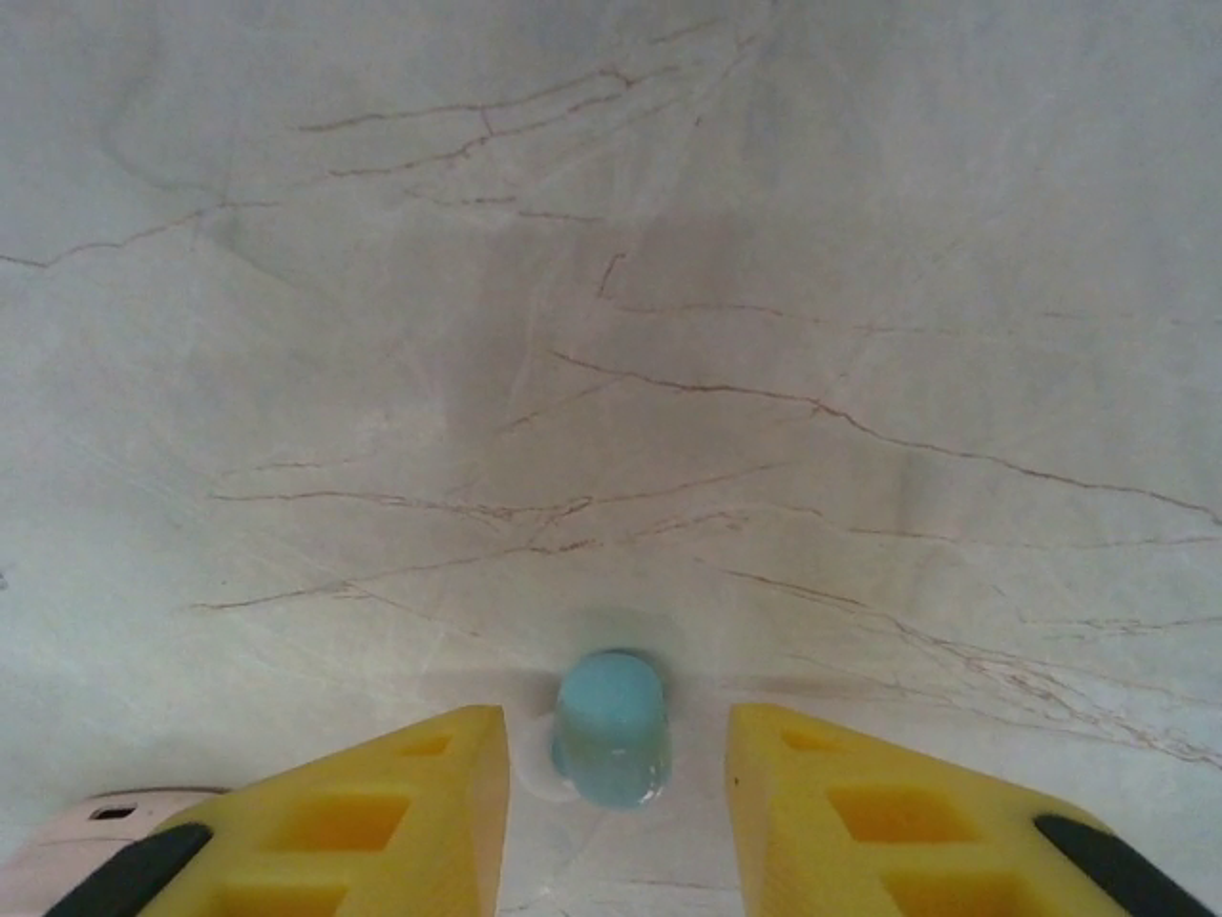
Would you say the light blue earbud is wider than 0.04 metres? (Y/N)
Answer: N.
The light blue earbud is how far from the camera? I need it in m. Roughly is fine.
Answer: Approximately 0.09 metres.
